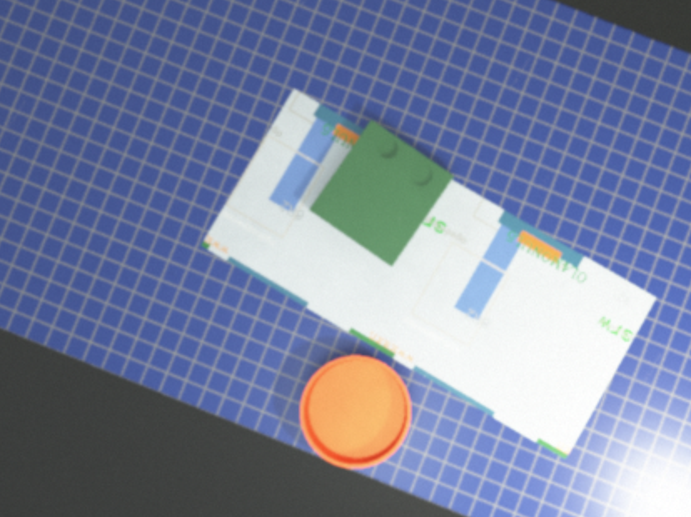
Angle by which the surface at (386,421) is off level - 0 degrees
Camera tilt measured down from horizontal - 84 degrees
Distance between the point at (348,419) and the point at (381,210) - 0.251 metres
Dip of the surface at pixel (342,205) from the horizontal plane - 0 degrees
